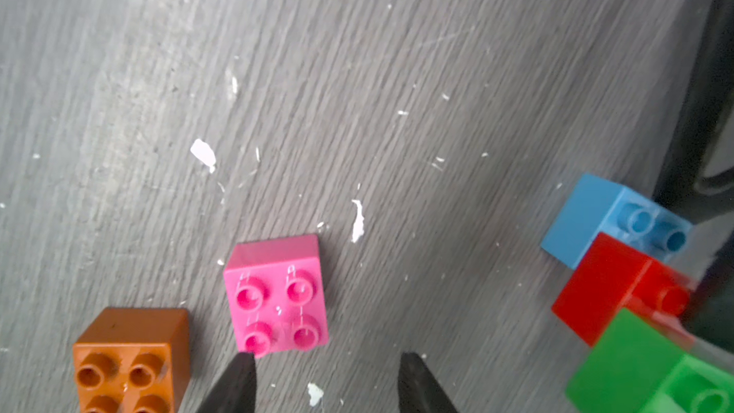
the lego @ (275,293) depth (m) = 0.11
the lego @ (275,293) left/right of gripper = left
